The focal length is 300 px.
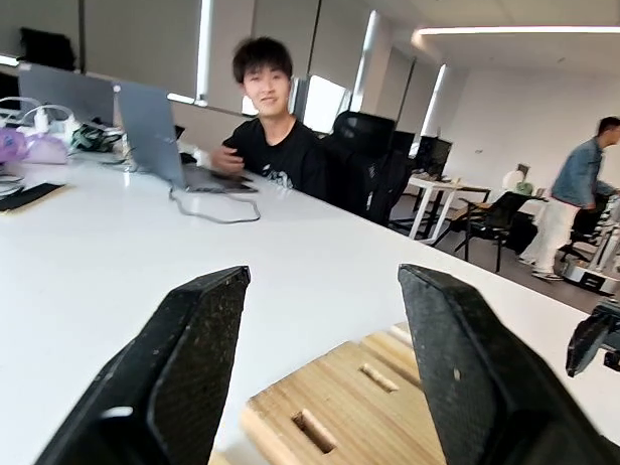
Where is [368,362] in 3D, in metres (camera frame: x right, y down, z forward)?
(0.057, 0.127, 0.288)

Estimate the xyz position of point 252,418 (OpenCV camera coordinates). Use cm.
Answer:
(-4.0, 13.0, 20.5)

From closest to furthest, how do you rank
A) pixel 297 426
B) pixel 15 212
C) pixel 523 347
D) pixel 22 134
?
pixel 523 347 < pixel 297 426 < pixel 15 212 < pixel 22 134

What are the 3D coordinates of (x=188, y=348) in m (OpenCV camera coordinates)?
(-0.024, 0.023, 0.060)

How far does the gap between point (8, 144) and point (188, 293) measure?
0.886 metres

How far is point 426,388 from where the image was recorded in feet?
0.258

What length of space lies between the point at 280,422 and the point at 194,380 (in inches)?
6.82

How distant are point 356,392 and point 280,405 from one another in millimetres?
69

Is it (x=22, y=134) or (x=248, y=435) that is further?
(x=22, y=134)

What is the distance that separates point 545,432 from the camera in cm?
4.8

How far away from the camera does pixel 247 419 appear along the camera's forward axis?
0.208 m

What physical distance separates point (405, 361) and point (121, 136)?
1155 millimetres

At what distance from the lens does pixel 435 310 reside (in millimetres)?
73

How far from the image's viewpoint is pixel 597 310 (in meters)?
0.232

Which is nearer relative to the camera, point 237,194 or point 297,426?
point 297,426

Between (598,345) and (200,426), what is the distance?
0.938 ft

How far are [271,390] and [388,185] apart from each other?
103.5 cm

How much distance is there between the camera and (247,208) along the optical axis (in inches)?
30.88

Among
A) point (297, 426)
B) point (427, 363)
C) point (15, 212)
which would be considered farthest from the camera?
point (15, 212)

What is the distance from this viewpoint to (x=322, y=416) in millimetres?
217

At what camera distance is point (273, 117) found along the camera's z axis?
108.3 cm

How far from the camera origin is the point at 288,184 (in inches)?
43.39

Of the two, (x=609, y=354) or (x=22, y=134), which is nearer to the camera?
(x=609, y=354)
